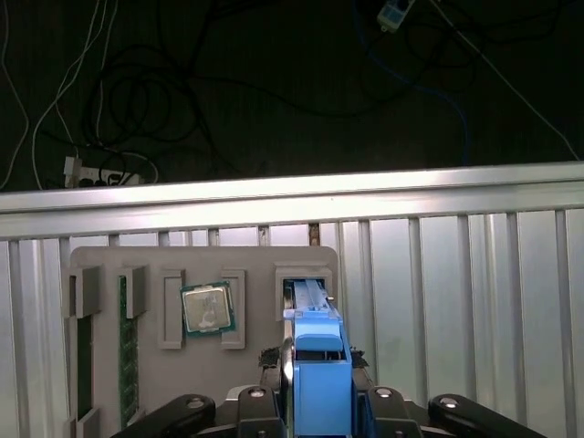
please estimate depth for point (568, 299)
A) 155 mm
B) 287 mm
B

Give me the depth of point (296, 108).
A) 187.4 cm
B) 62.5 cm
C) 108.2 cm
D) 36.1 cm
C

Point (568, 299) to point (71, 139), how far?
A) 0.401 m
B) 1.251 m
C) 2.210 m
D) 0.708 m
B

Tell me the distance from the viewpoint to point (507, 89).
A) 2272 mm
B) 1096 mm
B

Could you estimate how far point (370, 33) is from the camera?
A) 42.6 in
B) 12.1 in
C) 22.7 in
A

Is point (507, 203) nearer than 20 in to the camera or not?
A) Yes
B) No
A

